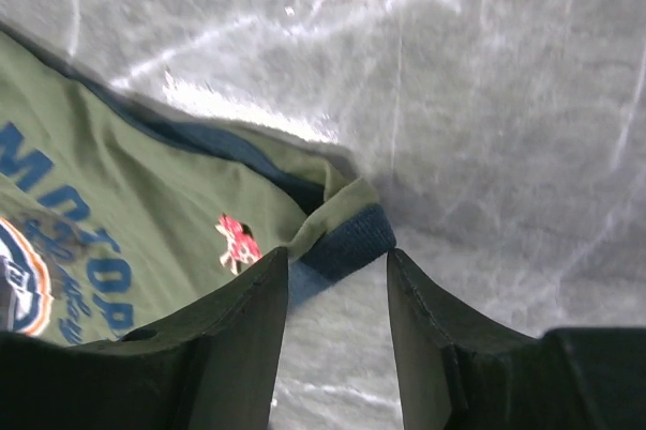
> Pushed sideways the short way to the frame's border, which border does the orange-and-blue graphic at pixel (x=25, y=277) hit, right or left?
left
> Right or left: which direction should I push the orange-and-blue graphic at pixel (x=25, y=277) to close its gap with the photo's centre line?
right
